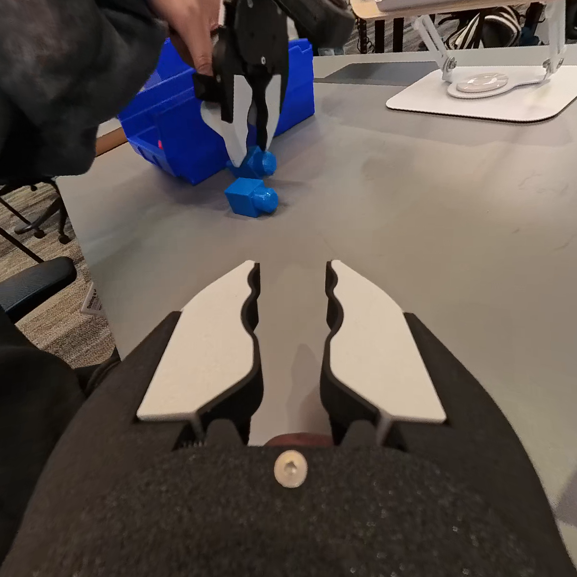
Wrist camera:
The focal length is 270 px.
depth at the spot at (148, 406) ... 6.5 cm
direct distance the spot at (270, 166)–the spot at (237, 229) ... 8.7 cm
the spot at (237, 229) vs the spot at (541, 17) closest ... the spot at (237, 229)
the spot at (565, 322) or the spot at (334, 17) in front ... the spot at (565, 322)
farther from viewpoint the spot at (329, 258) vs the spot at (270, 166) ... the spot at (270, 166)
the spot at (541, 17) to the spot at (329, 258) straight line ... 273.5 cm
